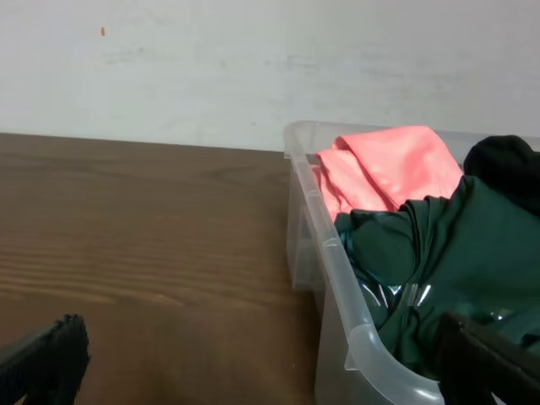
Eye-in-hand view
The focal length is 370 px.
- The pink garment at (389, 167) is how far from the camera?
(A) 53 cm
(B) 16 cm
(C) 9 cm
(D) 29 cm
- D
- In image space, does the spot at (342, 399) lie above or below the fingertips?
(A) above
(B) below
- B
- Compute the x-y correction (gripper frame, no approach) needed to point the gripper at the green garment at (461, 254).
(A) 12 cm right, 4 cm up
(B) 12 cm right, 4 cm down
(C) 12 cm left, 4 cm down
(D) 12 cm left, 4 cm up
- B
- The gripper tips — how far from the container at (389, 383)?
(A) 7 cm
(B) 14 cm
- A
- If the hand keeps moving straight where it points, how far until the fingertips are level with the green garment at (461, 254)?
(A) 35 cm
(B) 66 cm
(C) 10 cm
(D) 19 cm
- C
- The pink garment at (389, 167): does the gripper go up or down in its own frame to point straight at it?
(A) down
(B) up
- A
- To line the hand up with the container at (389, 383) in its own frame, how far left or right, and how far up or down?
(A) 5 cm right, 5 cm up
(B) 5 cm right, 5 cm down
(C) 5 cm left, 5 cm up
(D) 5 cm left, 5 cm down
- B
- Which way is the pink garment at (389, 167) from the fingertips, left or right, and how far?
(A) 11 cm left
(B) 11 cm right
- B
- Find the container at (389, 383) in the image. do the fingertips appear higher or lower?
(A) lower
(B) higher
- B
